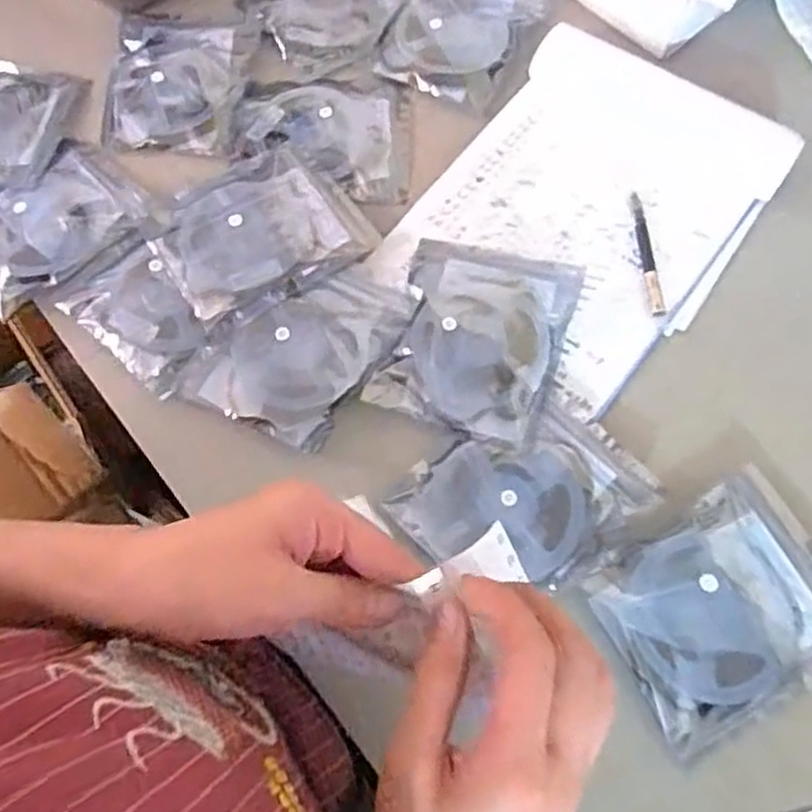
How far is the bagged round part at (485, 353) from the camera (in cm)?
56.7
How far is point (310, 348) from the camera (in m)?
0.555
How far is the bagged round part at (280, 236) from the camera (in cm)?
60.0
